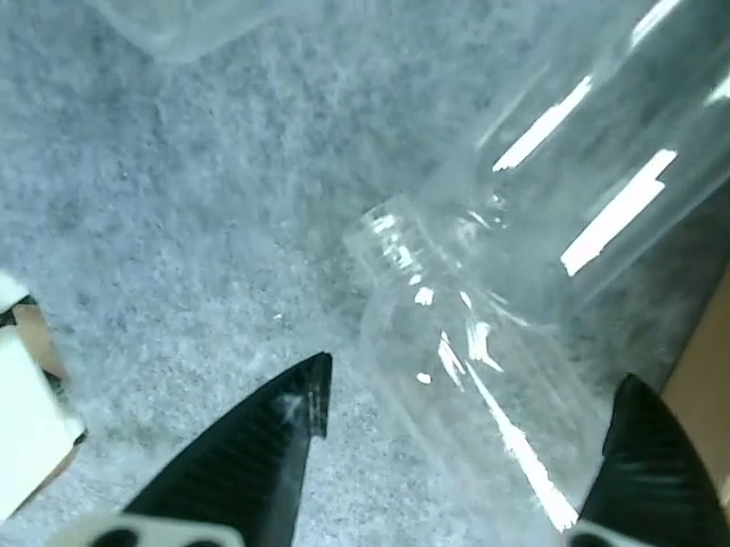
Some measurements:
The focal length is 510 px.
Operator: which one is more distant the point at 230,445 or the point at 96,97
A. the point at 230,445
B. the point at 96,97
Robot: B
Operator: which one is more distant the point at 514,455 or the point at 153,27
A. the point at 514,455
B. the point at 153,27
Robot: A
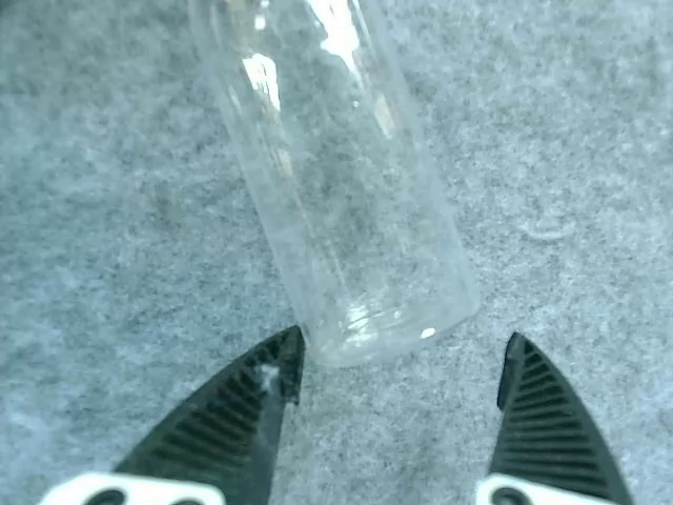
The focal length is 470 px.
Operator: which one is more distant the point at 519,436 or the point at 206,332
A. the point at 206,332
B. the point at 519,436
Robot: A
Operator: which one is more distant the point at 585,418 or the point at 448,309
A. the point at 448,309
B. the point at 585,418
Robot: A
